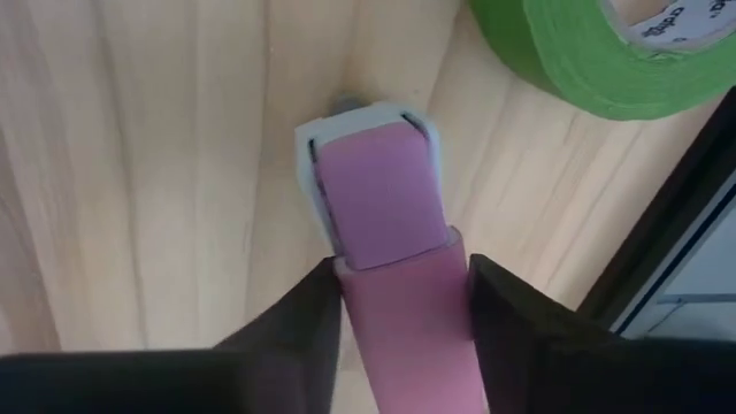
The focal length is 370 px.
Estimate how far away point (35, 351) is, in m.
0.134
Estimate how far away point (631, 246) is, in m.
0.182
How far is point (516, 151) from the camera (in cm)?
13.4
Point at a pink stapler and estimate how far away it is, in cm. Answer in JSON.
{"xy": [380, 207], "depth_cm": 8.8}
